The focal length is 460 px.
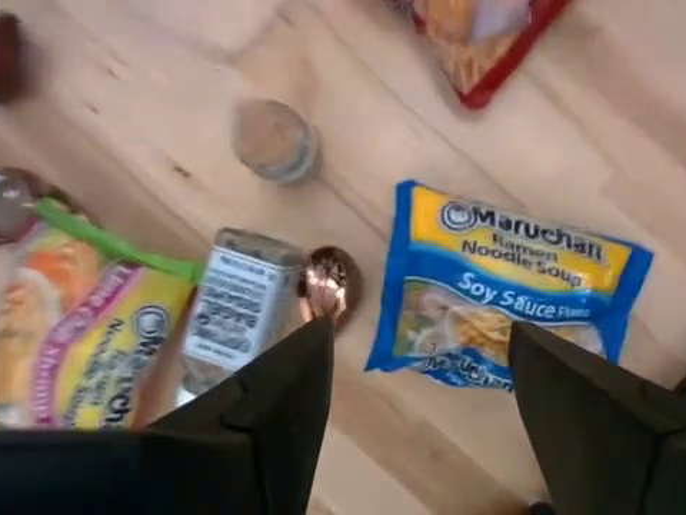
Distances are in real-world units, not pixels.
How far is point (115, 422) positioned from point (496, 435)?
22.8 centimetres

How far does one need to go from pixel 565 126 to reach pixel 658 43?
0.071 meters

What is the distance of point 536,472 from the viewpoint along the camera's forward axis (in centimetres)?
27.4

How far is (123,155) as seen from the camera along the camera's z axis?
1.037ft

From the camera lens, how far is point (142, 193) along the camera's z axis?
0.314 metres

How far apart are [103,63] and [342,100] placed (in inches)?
6.35

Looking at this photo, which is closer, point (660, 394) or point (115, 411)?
point (660, 394)

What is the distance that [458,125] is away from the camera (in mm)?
278

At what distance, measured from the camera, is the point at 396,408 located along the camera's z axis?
0.289 meters

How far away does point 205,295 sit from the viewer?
0.865 feet

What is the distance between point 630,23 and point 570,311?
0.175 m

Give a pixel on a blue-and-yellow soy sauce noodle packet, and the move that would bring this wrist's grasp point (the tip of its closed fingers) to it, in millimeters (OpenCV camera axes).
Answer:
[503, 309], offset (62, 7, 122)

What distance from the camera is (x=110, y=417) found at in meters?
0.279

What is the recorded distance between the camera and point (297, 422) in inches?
2.93

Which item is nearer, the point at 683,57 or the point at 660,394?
the point at 660,394

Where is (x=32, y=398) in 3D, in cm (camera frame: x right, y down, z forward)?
(-17.9, 8.2, 28.2)

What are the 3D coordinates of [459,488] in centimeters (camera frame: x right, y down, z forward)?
(7.3, 14.4, 28.3)

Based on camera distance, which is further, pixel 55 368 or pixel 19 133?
pixel 19 133
